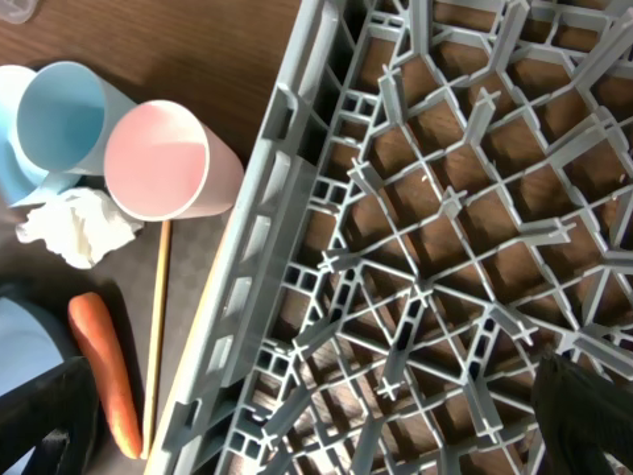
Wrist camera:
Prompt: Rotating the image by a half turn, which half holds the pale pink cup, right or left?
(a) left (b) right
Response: (b) right

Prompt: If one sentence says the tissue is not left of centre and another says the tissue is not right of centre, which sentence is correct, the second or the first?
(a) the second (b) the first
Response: (a) the second

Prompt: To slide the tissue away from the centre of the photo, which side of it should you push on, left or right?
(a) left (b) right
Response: (b) right

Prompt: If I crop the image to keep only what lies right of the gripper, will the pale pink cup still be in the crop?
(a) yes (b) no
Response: (b) no

